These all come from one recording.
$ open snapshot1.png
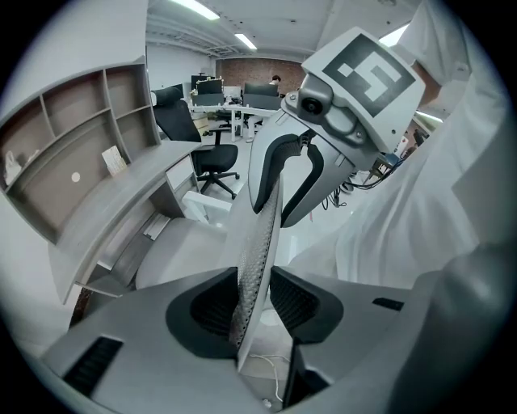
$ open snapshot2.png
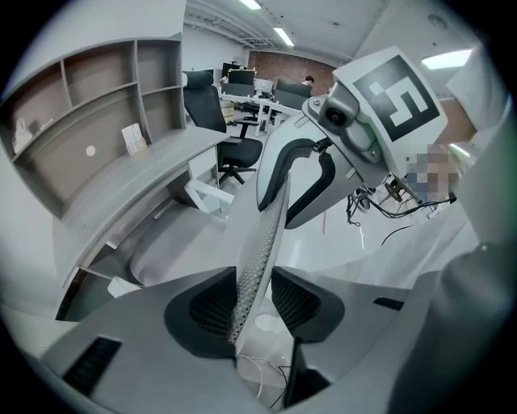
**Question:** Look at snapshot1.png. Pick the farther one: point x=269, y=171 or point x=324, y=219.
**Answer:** Point x=324, y=219.

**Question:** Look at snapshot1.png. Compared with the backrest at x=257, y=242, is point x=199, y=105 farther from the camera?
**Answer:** Yes.

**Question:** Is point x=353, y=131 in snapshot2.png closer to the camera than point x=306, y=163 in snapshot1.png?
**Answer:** Yes.

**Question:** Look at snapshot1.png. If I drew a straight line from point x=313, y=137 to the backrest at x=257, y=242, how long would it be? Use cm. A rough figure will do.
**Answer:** 11 cm.

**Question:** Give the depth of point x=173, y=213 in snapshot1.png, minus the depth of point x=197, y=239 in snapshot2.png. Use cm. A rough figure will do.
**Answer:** 19 cm.

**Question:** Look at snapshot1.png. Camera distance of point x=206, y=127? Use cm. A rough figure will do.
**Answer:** 263 cm.

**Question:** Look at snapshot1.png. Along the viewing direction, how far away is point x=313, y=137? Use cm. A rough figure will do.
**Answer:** 10 cm.

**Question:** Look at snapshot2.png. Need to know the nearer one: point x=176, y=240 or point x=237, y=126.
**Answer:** Point x=176, y=240.

